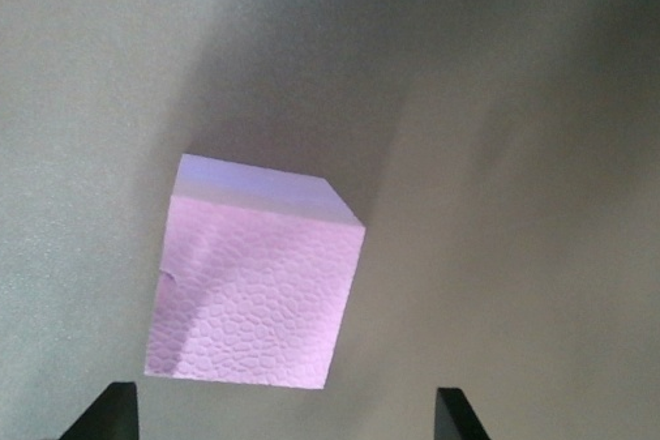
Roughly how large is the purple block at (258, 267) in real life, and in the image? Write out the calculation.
True size ≈ 7.8 cm
Edges: (238, 381), (275, 171)
Apparent size = sqrt((275 - 238)^2 + (381 - 171)^2) = 213 px
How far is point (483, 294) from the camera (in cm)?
24.5
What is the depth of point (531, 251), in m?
0.243
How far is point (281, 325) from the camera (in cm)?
16.1
